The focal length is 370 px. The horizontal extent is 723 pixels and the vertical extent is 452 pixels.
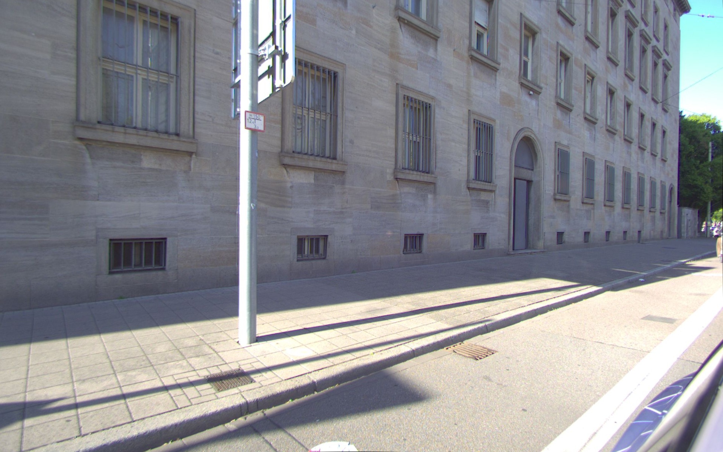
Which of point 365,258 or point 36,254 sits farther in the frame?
point 365,258

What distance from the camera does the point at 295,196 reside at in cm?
787

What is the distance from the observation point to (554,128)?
1610 cm

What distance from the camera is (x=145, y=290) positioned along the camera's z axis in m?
6.03

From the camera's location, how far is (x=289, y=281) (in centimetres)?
754

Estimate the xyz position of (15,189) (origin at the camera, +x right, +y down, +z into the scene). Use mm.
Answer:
(-4614, -421, 5057)

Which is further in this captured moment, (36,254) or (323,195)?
(323,195)

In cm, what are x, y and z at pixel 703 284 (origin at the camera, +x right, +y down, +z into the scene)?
(859, 149, 924)

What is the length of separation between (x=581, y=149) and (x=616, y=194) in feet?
17.7

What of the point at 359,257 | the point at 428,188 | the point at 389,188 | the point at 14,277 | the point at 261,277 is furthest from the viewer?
the point at 428,188

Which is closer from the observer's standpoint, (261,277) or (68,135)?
(68,135)

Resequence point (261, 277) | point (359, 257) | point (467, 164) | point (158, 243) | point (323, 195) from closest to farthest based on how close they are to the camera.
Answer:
point (158, 243) → point (261, 277) → point (323, 195) → point (359, 257) → point (467, 164)

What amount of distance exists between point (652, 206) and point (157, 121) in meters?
31.8

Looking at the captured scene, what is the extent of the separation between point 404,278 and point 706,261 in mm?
14521

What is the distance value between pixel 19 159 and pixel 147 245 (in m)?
1.98

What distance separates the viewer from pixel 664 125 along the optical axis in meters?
28.8

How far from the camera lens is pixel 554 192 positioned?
1615 centimetres

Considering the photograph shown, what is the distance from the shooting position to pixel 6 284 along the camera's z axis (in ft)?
16.4

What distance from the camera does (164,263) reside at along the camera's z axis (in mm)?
6353

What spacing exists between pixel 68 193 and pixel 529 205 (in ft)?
50.2

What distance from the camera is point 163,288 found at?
6.21m

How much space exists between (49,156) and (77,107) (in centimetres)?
78

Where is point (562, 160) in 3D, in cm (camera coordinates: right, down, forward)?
(906, -259, 1647)
